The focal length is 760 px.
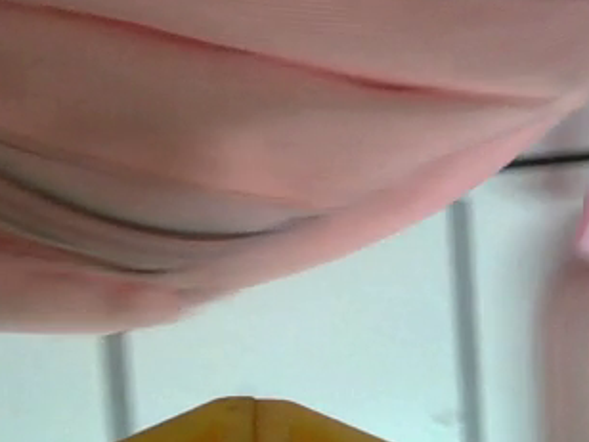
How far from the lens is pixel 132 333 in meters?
0.190

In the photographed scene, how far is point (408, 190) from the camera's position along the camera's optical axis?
0.622 ft

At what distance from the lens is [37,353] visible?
0.183m

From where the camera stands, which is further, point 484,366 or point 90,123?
point 484,366

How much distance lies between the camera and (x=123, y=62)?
0.151 m

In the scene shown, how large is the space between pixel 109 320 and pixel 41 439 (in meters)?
0.039

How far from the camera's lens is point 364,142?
0.569ft

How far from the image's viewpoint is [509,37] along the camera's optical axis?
0.184m

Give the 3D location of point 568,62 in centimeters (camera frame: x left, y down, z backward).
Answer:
(-6.9, -4.0, -19.2)

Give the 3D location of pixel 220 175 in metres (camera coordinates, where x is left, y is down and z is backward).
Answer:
(0.016, -0.010, -0.162)

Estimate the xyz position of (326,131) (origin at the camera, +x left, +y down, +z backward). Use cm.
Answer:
(-0.7, -2.0, -16.9)

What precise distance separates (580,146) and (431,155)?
69 mm

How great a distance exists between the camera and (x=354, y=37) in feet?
0.552

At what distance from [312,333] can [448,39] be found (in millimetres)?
84

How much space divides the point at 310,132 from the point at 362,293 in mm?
60

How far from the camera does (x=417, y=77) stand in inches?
6.93

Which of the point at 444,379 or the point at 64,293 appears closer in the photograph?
the point at 64,293

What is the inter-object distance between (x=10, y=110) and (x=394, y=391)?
0.129 meters

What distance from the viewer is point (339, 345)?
21.0 centimetres

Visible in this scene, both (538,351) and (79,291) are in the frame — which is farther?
(538,351)

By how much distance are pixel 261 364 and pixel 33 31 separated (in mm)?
104
